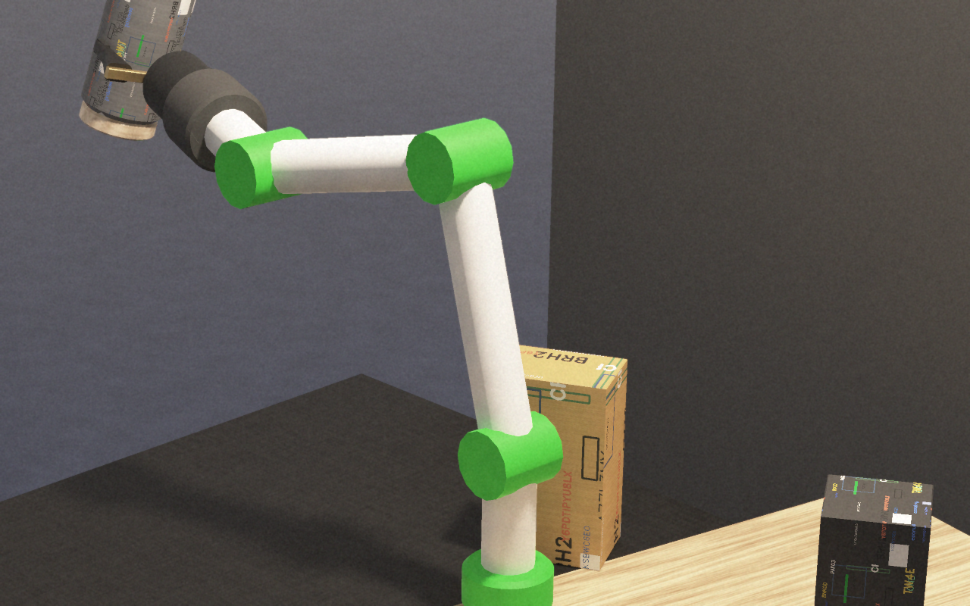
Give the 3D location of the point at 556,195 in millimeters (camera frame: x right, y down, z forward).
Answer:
(73, -110, 2362)

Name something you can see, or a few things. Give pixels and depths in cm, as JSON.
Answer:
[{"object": "jar", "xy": [139, 48], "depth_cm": 195.1}]

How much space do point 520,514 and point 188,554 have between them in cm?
29.2

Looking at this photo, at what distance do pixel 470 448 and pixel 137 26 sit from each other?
49.6 cm

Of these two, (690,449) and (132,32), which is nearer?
(132,32)

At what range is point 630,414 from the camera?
236.3 centimetres

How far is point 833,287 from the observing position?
2139mm

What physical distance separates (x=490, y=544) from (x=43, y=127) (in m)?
3.68

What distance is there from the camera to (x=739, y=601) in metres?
1.79

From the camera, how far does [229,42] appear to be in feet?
19.68

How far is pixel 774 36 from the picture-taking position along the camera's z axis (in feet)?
6.95

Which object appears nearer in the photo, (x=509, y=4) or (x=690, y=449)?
(x=690, y=449)

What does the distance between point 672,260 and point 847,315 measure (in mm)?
210

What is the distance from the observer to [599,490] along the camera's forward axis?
1807 millimetres

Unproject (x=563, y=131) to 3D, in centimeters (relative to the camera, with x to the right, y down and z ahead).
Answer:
(7.9, -17.3, 233.3)

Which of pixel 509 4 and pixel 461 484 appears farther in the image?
pixel 509 4

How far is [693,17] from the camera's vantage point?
2.18 m

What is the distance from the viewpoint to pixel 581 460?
5.916 feet
